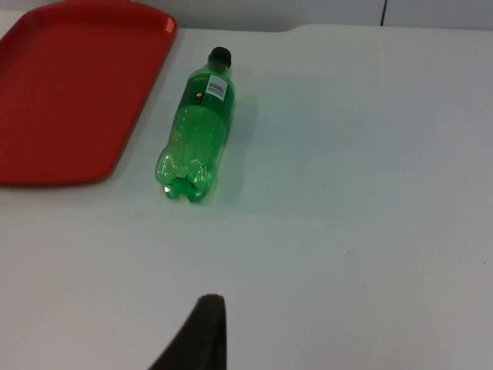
**Question:** I'd like to know the width of the green bottle. Give it in centimetres.
**Answer:** 6.1

**Question:** Which is nearer to the camera, would you say: the green bottle or the black cap?
**Answer:** green bottle

**Question:** Tell me the distance from the viewpoint to the red tray. Give it in centimetres.
**Answer:** 68.5

**Question:** If I drew a straight line from the green bottle at (187, 162) to the black cap at (219, 54), how long would it be, in centimetres?
**Answer:** 20.9

